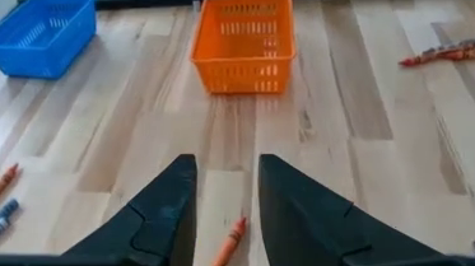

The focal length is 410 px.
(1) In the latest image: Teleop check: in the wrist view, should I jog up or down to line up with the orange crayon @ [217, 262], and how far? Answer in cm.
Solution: 16.7 down
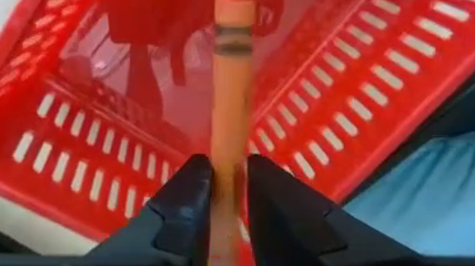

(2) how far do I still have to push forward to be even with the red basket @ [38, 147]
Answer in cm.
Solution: 3.3
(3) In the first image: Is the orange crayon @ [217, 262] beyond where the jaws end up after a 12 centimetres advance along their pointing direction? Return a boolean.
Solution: True
